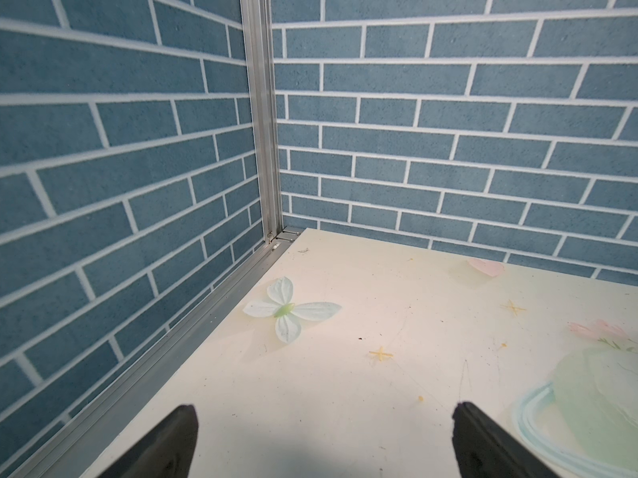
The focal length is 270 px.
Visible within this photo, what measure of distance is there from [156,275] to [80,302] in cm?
8.3

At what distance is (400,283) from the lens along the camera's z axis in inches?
14.71

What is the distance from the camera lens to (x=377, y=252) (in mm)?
440

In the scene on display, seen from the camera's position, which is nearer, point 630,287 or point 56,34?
point 56,34

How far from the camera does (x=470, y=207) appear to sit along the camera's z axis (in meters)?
0.437

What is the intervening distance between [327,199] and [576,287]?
0.410 meters

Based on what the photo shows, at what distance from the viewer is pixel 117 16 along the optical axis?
259 millimetres

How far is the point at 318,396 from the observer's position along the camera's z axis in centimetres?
22.8

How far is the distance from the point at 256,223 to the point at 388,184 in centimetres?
25.4

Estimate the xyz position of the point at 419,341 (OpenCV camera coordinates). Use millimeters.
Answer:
(110, 106, 284)

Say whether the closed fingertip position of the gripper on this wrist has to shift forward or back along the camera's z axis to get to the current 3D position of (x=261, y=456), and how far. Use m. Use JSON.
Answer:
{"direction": "forward", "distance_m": 0.096}

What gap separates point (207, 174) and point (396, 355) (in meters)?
0.336

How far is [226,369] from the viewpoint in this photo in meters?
0.252

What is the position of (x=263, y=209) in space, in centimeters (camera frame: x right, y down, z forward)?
(-10.8, -5.1, 53.2)

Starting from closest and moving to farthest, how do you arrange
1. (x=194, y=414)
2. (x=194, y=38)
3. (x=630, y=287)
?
(x=194, y=414)
(x=194, y=38)
(x=630, y=287)

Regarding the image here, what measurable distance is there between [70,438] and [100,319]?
10.9 centimetres

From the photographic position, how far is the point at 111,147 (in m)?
0.269

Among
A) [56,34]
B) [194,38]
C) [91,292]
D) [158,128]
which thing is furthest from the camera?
[194,38]

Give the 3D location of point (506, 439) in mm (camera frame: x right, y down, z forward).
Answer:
(51, 51, 69)

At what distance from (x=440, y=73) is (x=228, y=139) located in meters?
0.318

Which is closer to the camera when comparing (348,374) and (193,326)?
(348,374)

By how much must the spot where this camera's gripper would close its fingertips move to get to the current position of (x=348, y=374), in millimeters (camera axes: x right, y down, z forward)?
(27, 65, 156)

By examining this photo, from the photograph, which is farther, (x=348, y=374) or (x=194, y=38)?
(x=194, y=38)

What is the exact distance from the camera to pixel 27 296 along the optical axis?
0.224 m

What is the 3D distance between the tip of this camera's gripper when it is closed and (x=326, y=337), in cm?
20.1

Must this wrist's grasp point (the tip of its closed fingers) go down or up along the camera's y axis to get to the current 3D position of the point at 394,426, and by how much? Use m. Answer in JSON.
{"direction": "down", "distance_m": 0.086}

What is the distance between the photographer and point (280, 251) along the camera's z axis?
0.457 meters
